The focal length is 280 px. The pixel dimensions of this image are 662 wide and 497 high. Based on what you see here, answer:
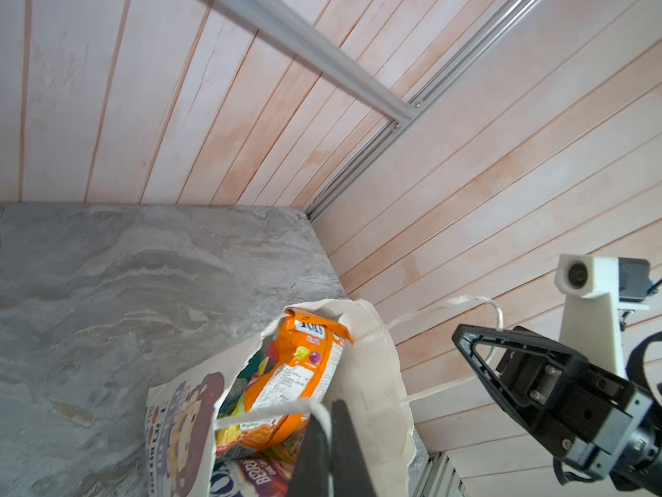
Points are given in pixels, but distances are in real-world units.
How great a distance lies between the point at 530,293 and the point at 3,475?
82.2 centimetres

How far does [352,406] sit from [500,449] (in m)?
0.617

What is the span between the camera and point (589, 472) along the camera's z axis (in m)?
0.182

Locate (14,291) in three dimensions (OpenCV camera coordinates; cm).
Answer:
(-37.9, 4.8, 33.3)

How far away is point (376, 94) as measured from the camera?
1.724 feet

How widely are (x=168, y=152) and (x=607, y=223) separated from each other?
0.777 m

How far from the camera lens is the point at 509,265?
2.016ft

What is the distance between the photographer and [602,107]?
509 mm

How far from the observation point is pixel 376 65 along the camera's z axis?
1.703ft

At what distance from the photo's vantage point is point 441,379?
2.376 ft

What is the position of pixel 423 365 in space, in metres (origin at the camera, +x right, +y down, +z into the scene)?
(0.247, 0.294, 0.745)

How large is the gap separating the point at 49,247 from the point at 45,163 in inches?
4.08

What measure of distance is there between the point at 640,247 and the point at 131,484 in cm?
84.3

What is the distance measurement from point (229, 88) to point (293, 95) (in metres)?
0.113

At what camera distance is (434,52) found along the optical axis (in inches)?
22.30

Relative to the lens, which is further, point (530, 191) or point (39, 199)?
point (530, 191)

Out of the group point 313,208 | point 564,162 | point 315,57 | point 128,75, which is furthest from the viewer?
point 313,208

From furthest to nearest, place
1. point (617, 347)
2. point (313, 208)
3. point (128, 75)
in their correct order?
point (313, 208) > point (128, 75) > point (617, 347)

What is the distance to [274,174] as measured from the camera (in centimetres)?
63.8

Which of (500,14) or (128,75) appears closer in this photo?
(128,75)

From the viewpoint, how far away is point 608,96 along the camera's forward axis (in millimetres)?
503

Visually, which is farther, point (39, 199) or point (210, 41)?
point (39, 199)

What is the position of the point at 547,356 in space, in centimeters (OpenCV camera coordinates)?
(16.6, 7.8, 21.4)
